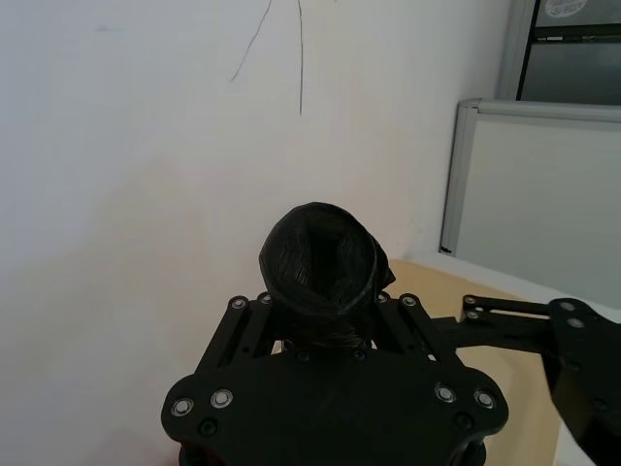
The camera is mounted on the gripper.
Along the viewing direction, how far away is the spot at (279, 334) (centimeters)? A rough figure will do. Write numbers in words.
Fifteen centimetres.
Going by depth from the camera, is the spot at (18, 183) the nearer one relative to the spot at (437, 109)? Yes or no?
Yes.
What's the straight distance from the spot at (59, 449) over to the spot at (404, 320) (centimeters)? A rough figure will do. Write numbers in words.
Twenty-three centimetres.
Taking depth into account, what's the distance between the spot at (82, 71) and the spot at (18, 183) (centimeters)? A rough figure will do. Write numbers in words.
Six centimetres.
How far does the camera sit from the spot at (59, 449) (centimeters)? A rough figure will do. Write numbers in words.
Twenty-three centimetres.
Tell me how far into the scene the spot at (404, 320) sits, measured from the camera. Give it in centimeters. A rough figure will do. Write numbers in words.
Fifteen centimetres.
